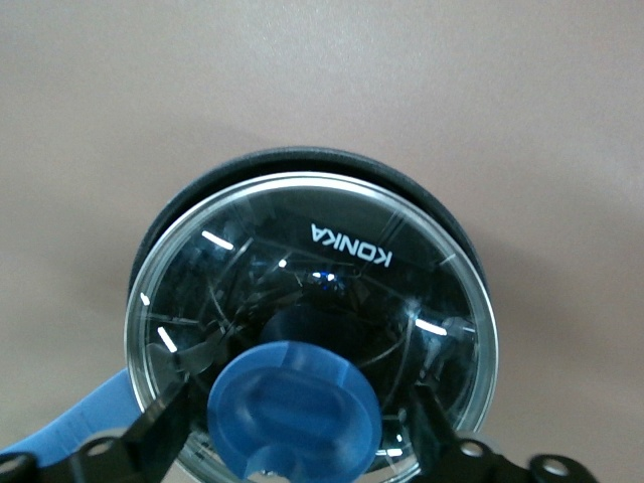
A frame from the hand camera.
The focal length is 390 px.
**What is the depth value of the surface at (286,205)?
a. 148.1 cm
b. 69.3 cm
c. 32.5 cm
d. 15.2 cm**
d

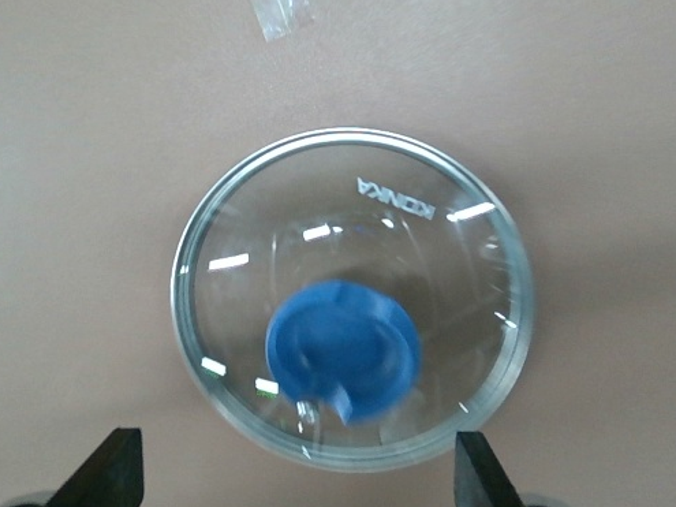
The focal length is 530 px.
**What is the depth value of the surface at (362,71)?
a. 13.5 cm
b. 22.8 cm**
b

